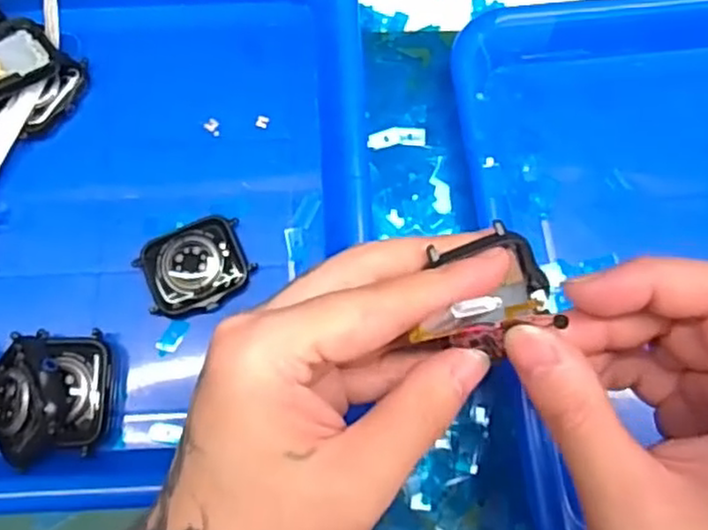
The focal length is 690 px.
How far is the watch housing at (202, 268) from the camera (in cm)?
30.3
